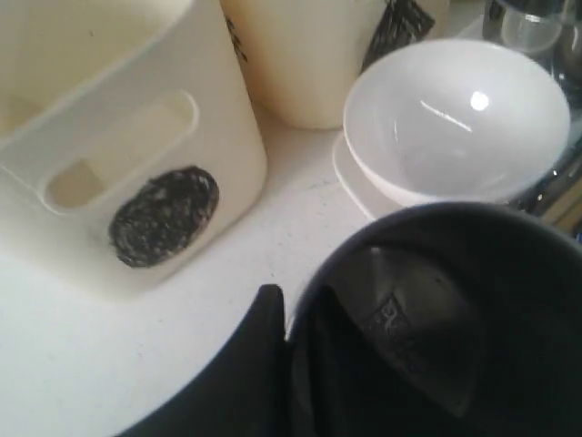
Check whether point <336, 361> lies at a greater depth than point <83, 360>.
No.
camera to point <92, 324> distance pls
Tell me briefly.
The depth is 291 mm.
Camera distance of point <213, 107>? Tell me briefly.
Close to 233 mm.
